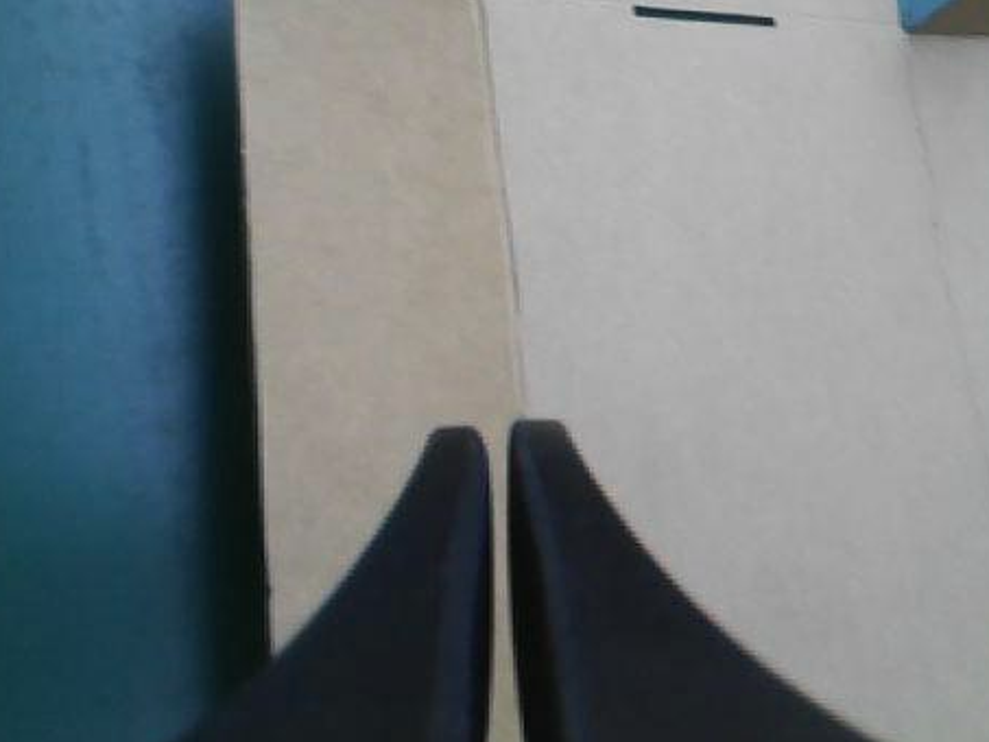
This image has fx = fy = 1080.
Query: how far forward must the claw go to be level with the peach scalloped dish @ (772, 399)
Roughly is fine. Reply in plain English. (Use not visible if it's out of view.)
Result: not visible
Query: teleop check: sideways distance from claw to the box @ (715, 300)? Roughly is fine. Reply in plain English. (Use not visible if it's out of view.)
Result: It comes to 8 cm right.
